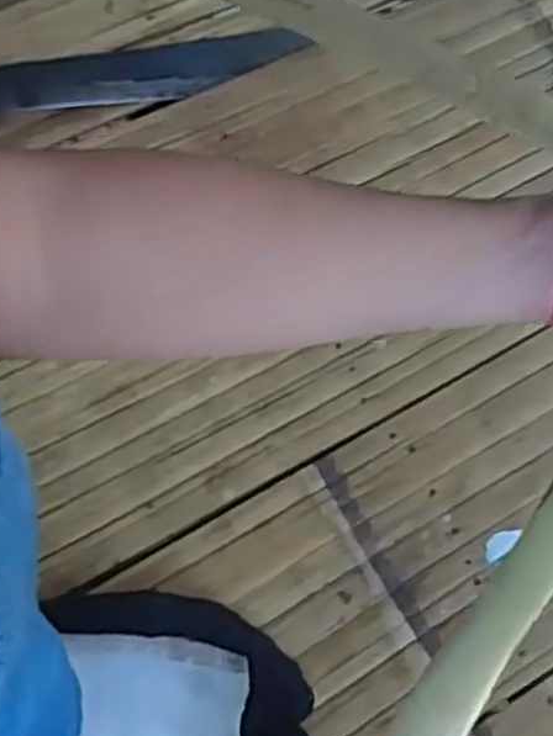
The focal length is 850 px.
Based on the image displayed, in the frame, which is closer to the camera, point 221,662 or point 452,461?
point 221,662

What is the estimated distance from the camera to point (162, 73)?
63.2 cm

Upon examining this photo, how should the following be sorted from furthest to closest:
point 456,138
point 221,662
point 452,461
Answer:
point 456,138 > point 452,461 > point 221,662

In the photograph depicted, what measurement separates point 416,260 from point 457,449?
7.66 inches

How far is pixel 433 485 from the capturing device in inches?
20.90

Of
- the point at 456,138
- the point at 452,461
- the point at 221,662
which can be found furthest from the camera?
the point at 456,138

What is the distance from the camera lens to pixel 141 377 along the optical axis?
565mm

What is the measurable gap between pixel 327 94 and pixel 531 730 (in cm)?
44.5

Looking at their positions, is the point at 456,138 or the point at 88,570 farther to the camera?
the point at 456,138

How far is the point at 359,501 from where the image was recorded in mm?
530

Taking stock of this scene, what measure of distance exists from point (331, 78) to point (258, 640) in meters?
0.395

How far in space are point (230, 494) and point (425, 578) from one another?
12.9 cm

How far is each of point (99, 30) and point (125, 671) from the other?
46.2 cm

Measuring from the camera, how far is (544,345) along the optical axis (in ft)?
1.824

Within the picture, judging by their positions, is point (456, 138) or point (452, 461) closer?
point (452, 461)

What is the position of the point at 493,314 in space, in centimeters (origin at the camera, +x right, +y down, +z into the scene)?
(10.4, -2.6, 39.3)

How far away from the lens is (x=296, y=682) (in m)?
0.482

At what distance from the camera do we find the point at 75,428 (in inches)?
21.89

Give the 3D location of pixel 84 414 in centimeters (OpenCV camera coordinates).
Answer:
(-11.8, 2.8, 55.9)

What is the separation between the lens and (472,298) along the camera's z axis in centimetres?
38.8

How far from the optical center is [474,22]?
64.6 cm

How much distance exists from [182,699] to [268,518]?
0.371 ft

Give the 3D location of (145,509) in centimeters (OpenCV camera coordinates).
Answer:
(-7.7, 8.5, 53.9)
